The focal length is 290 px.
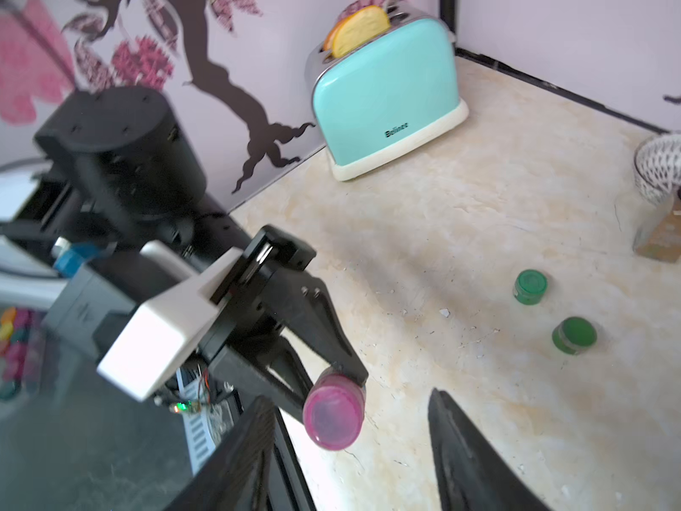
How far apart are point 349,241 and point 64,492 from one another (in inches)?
21.43

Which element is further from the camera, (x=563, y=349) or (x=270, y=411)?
(x=563, y=349)

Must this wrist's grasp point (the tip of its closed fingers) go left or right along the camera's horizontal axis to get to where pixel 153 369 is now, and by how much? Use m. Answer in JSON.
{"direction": "left", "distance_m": 0.071}

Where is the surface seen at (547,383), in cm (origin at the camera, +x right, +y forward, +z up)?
(23.9, 32.8, -13.7)

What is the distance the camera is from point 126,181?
17.3cm

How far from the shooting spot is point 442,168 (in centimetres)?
52.8

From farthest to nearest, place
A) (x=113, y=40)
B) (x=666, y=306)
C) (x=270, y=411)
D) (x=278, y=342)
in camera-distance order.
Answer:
(x=113, y=40)
(x=666, y=306)
(x=278, y=342)
(x=270, y=411)

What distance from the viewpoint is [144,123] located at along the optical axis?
0.167 meters

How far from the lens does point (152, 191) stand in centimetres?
18.3

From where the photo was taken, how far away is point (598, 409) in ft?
0.996

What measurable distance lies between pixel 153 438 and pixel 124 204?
1.324ft

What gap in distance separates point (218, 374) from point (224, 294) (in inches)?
1.73

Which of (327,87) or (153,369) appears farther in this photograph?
(327,87)

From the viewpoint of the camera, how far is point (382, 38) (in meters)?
0.425

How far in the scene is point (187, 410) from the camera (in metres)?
0.424

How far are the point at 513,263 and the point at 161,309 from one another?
43.3 cm

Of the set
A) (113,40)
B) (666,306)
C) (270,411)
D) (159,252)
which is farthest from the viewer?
(113,40)

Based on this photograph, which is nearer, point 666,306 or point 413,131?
point 666,306

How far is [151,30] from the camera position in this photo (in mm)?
452

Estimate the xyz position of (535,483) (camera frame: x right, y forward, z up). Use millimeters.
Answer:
(199, 292, -215)

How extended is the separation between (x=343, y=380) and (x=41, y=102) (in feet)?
2.004

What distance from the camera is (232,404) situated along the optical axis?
0.428 meters

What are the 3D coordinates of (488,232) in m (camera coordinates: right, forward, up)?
(0.231, 0.439, 0.034)

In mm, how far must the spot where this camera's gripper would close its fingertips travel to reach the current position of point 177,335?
66

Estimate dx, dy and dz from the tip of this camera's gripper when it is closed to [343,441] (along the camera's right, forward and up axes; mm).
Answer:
(-2, 58, -44)

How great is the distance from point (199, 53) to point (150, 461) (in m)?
0.608

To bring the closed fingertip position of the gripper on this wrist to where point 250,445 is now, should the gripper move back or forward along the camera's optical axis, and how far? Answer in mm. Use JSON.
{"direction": "back", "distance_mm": 22}
